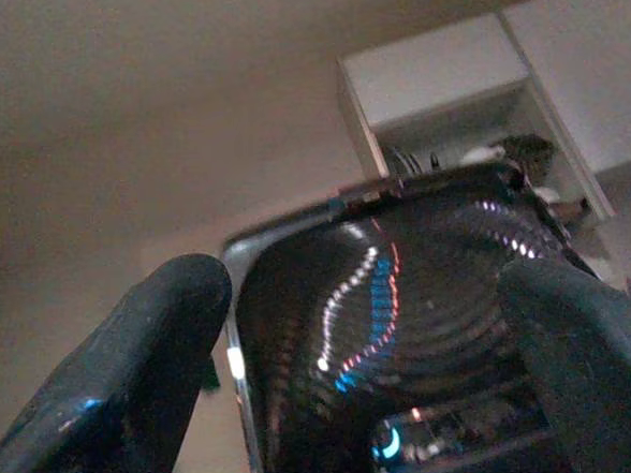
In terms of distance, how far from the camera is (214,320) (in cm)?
9.0

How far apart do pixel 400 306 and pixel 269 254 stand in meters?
0.218

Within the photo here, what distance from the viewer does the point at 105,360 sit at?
0.207ft

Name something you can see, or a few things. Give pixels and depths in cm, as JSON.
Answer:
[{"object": "raised lid", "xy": [411, 297], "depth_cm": 60.9}]

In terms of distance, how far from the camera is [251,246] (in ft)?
2.332

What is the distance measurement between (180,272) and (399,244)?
579 mm

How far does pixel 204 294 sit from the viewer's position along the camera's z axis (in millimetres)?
86

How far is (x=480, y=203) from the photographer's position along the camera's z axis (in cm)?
66.4

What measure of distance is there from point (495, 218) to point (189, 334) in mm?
636

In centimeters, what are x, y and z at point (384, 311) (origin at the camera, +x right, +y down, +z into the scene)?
(9.6, 10.4, 60.7)

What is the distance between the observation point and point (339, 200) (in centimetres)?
69.2

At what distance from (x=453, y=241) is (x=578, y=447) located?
57.8 centimetres

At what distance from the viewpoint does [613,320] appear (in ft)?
0.217

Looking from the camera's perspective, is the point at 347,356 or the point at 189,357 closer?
the point at 189,357

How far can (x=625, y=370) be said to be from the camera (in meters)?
0.062

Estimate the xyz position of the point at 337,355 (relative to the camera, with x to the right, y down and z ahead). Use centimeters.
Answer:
(3.0, 16.1, 59.2)

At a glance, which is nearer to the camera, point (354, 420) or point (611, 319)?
point (611, 319)
